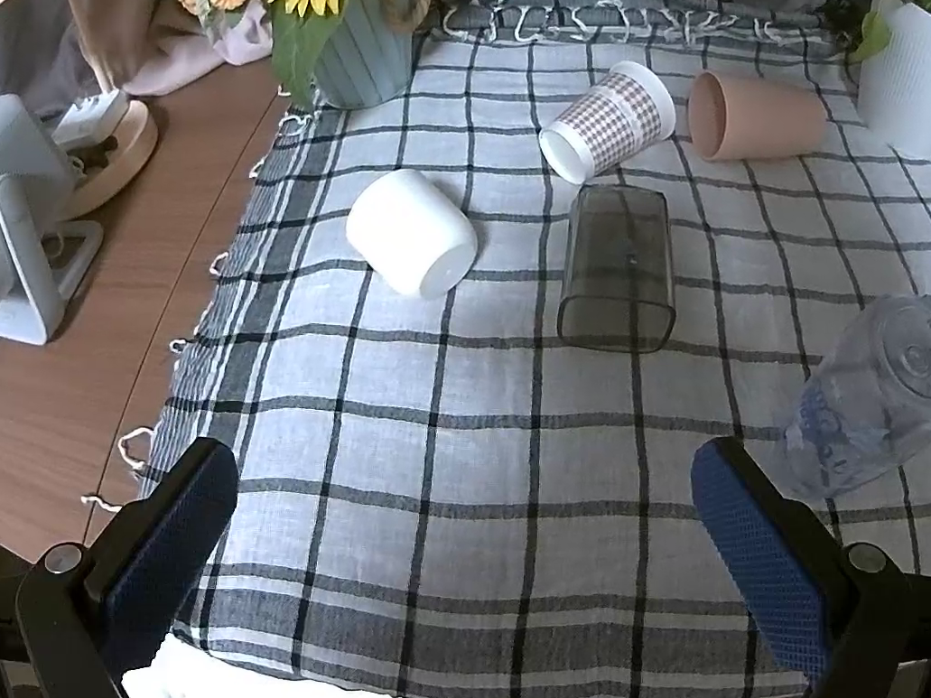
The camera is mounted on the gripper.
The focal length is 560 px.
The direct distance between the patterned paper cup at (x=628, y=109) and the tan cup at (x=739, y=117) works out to 87 millimeters.
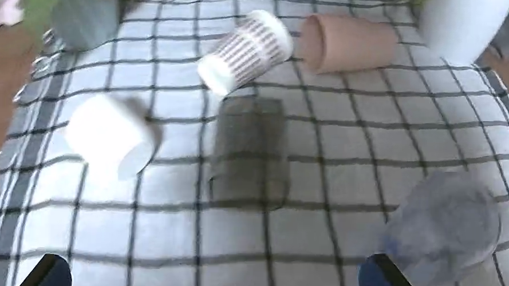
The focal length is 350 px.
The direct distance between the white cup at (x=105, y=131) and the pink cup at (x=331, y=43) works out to 256 millimeters.
